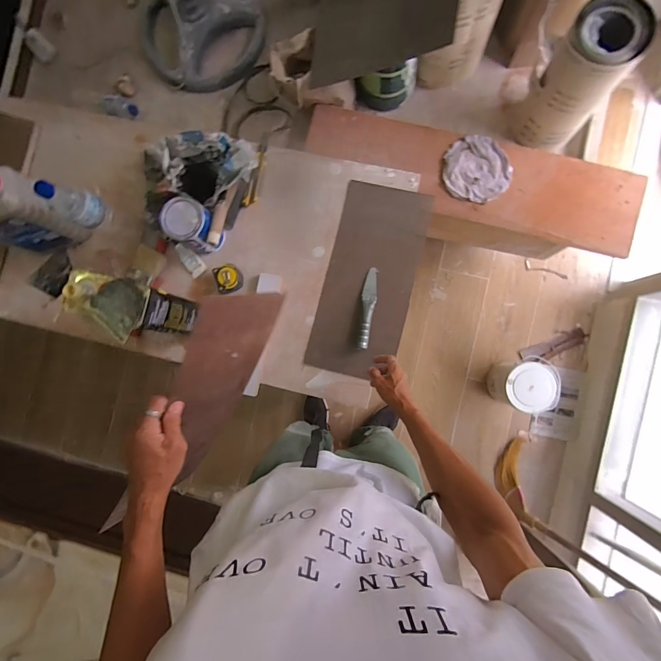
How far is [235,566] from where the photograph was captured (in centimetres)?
26.7

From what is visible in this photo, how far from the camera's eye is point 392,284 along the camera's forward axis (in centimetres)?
85.0

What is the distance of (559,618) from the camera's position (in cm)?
22.5

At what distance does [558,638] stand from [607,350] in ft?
4.339

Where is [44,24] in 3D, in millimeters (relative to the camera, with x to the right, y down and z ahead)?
(-1008, -1083, 1304)

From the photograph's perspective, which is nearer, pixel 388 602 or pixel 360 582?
pixel 388 602

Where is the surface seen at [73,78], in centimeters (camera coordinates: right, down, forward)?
(-89.1, -87.6, 126.8)

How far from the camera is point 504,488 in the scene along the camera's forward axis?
1.252 metres

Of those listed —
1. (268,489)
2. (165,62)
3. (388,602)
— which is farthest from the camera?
(165,62)

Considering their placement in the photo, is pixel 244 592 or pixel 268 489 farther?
pixel 268 489

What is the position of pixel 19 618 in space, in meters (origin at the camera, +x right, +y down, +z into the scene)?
(-0.890, 0.830, 0.993)

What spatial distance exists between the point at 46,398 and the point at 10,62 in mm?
1299

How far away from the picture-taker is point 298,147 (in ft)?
3.634

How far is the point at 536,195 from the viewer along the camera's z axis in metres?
0.922

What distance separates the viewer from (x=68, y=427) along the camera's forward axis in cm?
155.9

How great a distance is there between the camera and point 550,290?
1.321 m

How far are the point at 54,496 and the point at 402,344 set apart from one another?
1.628 m

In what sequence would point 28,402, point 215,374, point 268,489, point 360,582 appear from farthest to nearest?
point 28,402 → point 215,374 → point 268,489 → point 360,582

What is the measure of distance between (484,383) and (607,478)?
0.499 meters

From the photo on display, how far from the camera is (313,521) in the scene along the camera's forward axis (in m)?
0.318

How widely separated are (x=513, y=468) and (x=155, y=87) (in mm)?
1876

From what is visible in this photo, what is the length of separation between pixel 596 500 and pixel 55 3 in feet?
8.522
